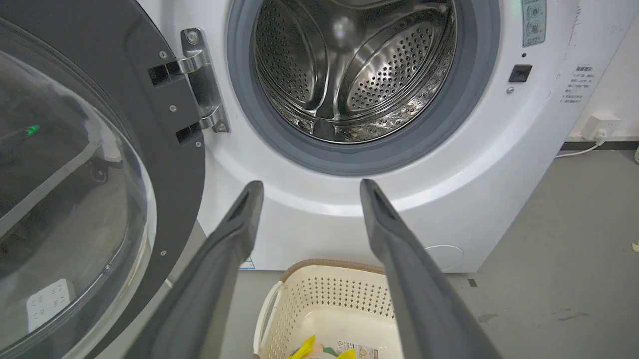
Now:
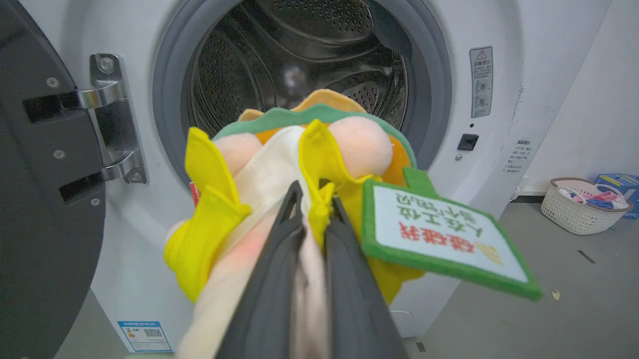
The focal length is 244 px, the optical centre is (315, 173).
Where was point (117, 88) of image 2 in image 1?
[202, 55]
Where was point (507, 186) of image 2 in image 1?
[565, 118]
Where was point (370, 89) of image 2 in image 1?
[424, 31]
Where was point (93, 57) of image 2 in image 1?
[182, 32]
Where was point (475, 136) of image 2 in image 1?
[528, 67]
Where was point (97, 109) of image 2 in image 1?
[189, 74]
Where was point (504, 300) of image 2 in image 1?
[571, 250]
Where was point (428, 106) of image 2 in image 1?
[473, 39]
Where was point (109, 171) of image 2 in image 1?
[204, 121]
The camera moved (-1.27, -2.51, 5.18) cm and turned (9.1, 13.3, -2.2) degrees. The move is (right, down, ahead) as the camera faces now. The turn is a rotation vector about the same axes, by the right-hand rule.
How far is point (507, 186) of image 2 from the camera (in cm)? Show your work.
Same point in image 1: (565, 118)
Lens distortion: too large to triangulate
Depth ≈ 33.7 cm
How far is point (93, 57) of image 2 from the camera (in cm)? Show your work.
Same point in image 1: (182, 32)
Lens distortion: too large to triangulate
Depth ≈ 22.2 cm
